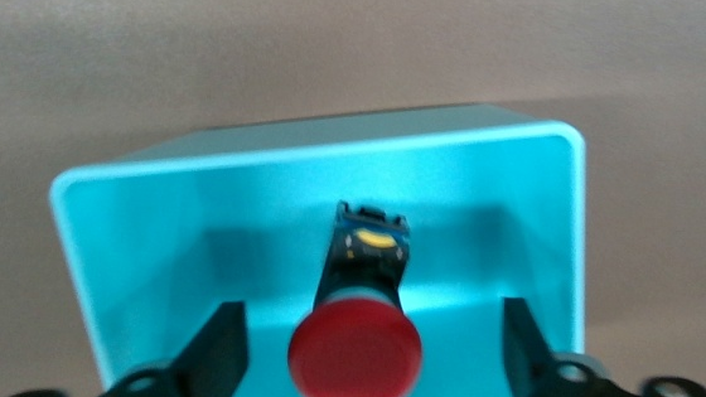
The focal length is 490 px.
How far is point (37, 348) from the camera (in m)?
0.22
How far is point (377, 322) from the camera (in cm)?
13.2
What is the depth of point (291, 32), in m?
0.19
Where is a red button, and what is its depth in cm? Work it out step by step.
Position in the image: (354, 352)
Opposite edges: (289, 359), (421, 359)
Apparent size = 421 - 289 = 132 px
Real size ≈ 3.7 cm
Depth = focal length · real size / apparent size = 490 · 3.7 / 132 = 13.7 cm
